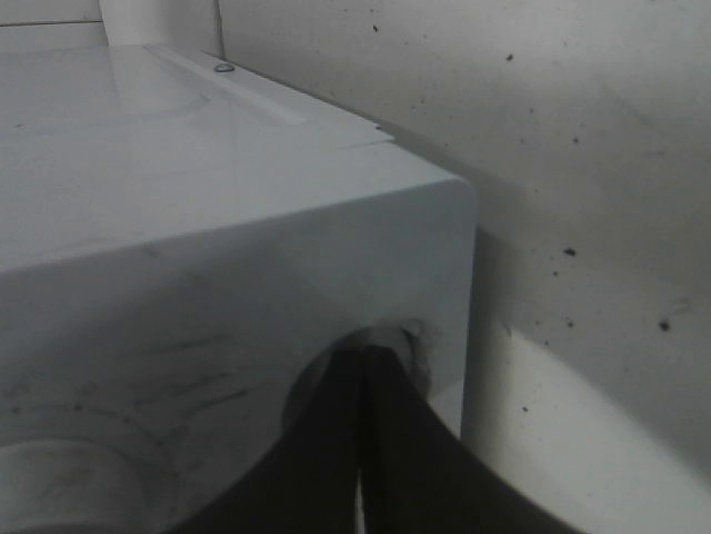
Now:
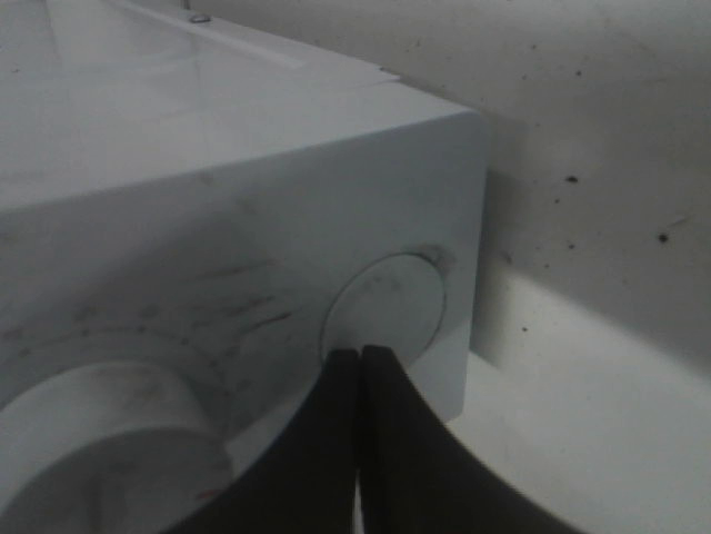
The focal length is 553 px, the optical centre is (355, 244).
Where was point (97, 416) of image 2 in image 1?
[9, 506]
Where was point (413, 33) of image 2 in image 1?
[416, 89]
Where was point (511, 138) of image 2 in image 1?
[509, 203]
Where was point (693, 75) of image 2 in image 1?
[694, 151]
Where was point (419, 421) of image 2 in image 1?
on the gripper
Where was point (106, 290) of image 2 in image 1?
[37, 367]
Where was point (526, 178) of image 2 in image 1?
[524, 247]
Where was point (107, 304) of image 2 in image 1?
[39, 381]
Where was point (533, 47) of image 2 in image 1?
[530, 110]
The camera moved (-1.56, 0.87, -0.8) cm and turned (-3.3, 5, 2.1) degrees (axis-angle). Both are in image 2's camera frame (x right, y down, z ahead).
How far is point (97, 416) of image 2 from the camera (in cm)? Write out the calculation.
In image 1: (9, 506)
Lens distortion: small
With the camera's turn undone = (9, 506) rotated by (3.3, -5, -2.1) degrees = (-42, 496)
Disparity in x = -42 - 97 = -139 px
Pixels from centre = -42 - 355 = -397 px
Depth = (focal length × move right - pixels from centre × move ahead) / disparity = (553 × (-1.56) - (-397) × (-0.8)) / (-139) = (-862.68 - 317.6) / (-139) = -1180.28 / (-139) = 8.5 cm
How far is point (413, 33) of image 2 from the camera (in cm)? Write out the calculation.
In image 1: (416, 89)
Lens distortion: small
With the camera's turn undone = (416, 89) rotated by (3.3, -5, -2.1) degrees = (362, 54)
Disparity in x = 362 - 413 = -51 px
Pixels from centre = 362 - 355 = 7 px
Depth = (focal length × move right - pixels from centre × move ahead) / disparity = (553 × (-1.56) - 7 × (-0.8)) / (-51) = (-862.68 - (-5.6)) / (-51) = -857.08 / (-51) = 16.8 cm
